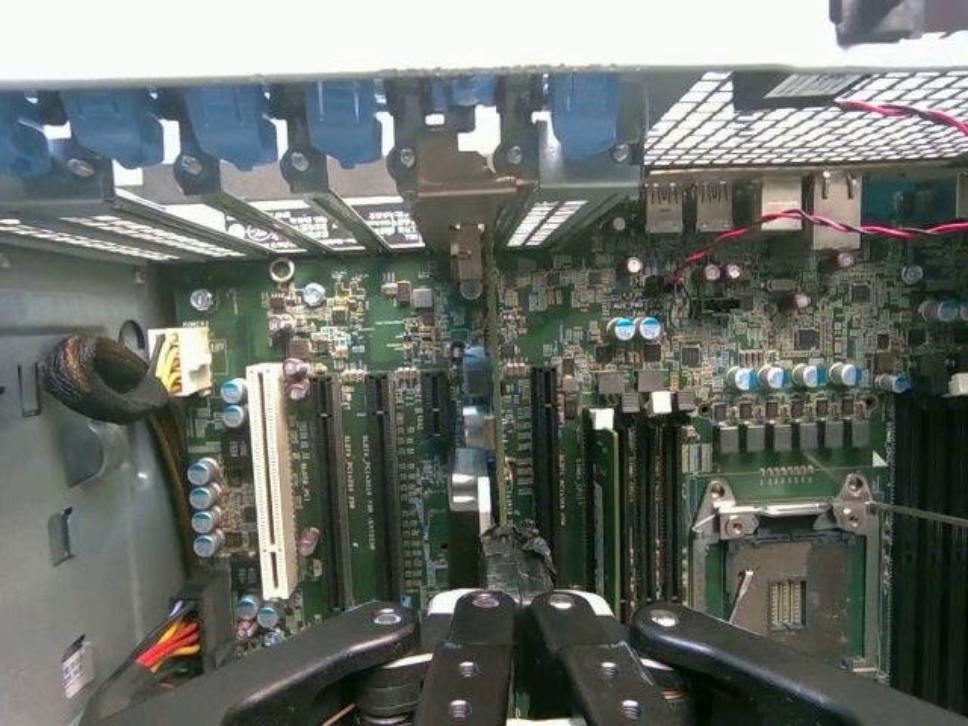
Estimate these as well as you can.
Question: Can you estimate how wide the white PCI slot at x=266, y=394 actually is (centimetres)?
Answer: 1.3 centimetres.

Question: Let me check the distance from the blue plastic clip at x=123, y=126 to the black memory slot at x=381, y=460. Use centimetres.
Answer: 14.9 centimetres.

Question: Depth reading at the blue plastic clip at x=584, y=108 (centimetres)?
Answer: 10.1 centimetres.

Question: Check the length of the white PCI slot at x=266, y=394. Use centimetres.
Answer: 8.6 centimetres.

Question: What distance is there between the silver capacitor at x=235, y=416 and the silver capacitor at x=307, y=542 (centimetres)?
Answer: 5.4 centimetres.

